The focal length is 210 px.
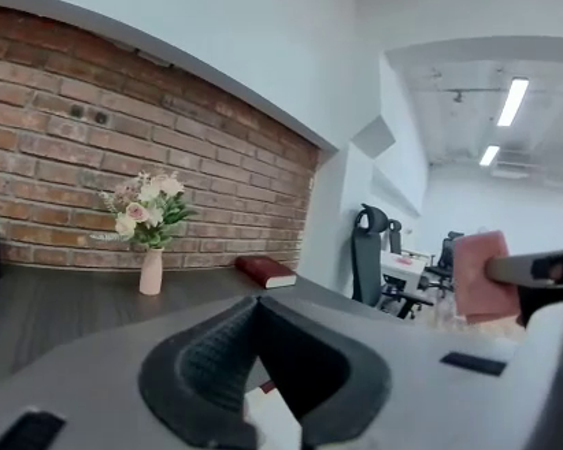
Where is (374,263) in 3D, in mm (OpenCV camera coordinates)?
(581, 247, 1264)

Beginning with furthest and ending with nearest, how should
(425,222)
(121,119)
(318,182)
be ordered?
(425,222) > (318,182) > (121,119)

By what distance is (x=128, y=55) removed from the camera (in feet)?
1.242

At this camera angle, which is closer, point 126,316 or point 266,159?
point 126,316

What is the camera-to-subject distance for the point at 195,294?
558mm

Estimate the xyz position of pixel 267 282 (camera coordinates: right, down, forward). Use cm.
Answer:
(-4.6, 20.4, 72.6)

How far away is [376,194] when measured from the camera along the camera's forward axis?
2232 millimetres

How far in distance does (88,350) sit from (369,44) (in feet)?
5.834

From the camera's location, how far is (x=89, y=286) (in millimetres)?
396

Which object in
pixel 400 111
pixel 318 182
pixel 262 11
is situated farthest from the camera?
pixel 400 111

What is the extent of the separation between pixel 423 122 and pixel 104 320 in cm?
462.6

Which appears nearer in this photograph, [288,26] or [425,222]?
[288,26]

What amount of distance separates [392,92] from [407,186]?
1.885 metres

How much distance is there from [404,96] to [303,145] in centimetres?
231.2

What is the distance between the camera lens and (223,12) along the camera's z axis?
0.432 meters

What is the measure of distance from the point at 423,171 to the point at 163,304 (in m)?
4.955

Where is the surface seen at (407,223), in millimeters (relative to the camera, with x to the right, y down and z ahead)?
(2507, 28, 3869)

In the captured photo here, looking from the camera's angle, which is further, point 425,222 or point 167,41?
point 425,222

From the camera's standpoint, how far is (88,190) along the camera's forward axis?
16.51 inches

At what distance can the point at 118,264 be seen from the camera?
0.527 meters

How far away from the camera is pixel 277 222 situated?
104.1 centimetres

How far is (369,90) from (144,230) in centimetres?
125.2

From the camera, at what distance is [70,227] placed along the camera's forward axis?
402mm
